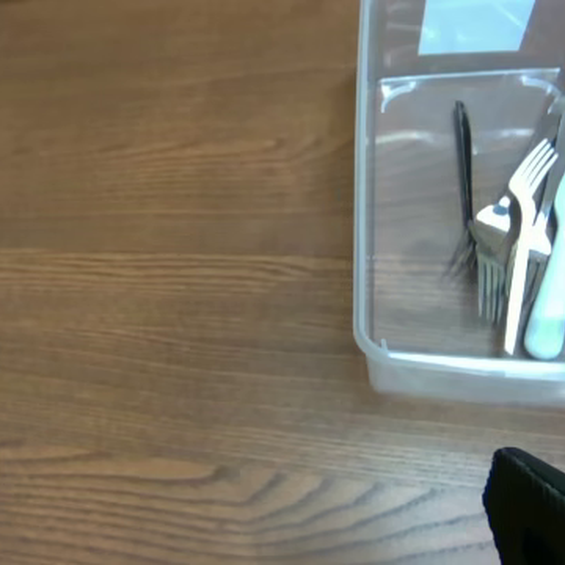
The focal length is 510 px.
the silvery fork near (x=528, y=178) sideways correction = Right 21 cm
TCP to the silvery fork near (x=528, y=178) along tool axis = 30 cm
